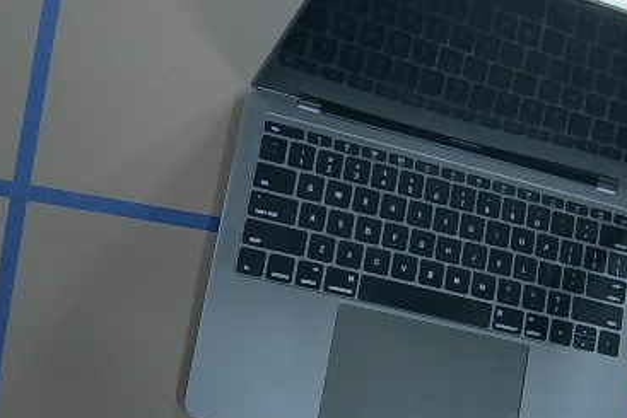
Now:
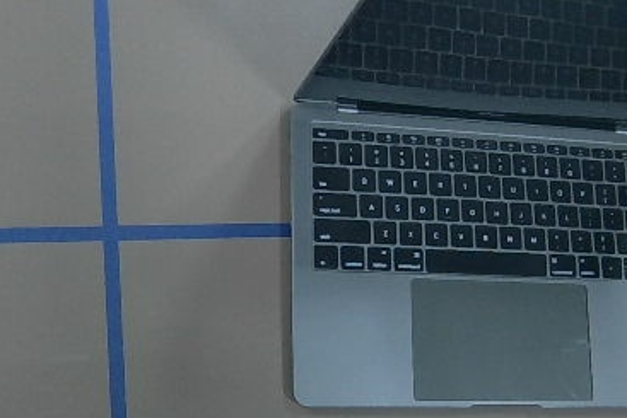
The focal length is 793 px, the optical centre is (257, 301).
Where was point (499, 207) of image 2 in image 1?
[452, 244]
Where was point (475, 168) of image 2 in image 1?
[435, 197]
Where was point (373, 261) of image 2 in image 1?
[301, 277]
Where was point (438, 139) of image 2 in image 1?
[401, 158]
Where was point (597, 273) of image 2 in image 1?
[543, 336]
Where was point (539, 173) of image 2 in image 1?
[503, 216]
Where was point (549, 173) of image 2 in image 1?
[514, 218]
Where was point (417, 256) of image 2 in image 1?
[351, 280]
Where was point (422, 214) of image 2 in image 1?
[367, 235]
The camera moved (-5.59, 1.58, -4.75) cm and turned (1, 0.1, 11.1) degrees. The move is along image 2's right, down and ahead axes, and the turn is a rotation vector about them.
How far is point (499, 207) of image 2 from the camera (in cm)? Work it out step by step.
Match in image 1: (452, 244)
Lens distortion: small
Without the rotation = (452, 244) rotated by (-1, -0.1, -11.1) degrees = (437, 222)
Disparity in x = 437 - 499 = -62 px
Pixels from centre = 437 - 257 = 180 px
Depth = (focal length * move right - pixels from centre * move ahead) / disparity = (793 * (-5.59) - 180 * (-4.75)) / (-62) = (-4432.87 - (-855)) / (-62) = -3577.87 / (-62) = 57.7 cm
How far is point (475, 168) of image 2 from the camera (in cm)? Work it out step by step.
Match in image 1: (435, 197)
Lens distortion: small
Without the rotation = (435, 197) rotated by (-1, -0.1, -11.1) degrees = (411, 179)
Disparity in x = 411 - 475 = -64 px
Pixels from centre = 411 - 257 = 154 px
Depth = (focal length * move right - pixels from centre * move ahead) / disparity = (793 * (-5.59) - 154 * (-4.75)) / (-64) = (-4432.87 - (-731.5)) / (-64) = -3701.37 / (-64) = 57.8 cm
